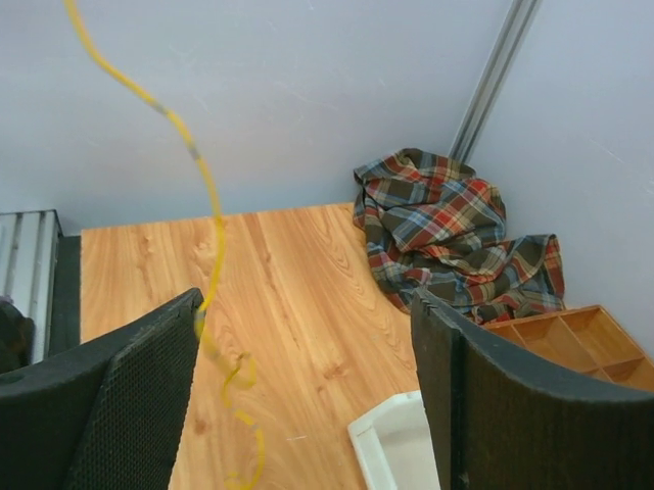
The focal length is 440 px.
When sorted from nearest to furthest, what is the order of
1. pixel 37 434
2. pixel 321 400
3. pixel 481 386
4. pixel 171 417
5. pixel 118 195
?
pixel 37 434, pixel 481 386, pixel 171 417, pixel 321 400, pixel 118 195

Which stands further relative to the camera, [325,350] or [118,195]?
[118,195]

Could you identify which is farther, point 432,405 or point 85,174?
point 85,174

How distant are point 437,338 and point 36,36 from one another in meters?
0.61

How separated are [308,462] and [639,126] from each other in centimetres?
59.3

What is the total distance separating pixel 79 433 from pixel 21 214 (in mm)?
713

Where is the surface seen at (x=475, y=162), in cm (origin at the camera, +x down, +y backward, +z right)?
(-16.3, -86.5, 29.3)

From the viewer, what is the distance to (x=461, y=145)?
0.87 m

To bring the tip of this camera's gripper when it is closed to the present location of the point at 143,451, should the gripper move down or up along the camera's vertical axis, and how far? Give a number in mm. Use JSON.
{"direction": "down", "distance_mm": 28}

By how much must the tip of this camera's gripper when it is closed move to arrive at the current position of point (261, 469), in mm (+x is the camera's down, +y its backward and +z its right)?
(212, -302, -62)

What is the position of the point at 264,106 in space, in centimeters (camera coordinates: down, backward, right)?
(-21.4, -67.6, -9.7)

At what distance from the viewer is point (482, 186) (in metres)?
0.77

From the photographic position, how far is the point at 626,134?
59.2 cm

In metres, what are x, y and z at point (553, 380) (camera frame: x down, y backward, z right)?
(0.022, -0.073, 0.038)

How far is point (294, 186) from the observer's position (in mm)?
807

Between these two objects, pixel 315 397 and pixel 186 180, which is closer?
pixel 315 397

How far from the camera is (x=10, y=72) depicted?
527 mm

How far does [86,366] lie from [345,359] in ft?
1.66

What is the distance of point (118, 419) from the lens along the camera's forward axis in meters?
0.09

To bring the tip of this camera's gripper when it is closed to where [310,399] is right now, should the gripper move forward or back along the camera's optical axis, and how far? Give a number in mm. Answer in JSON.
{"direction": "forward", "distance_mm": 367}

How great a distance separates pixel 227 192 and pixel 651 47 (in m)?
0.64

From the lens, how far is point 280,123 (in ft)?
2.32

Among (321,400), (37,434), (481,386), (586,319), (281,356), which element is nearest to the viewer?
(37,434)

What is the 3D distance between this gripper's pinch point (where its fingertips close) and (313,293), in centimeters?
49.3

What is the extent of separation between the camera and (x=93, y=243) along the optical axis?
0.64 metres

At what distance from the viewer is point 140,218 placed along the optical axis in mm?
735

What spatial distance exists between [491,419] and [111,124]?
2.167ft
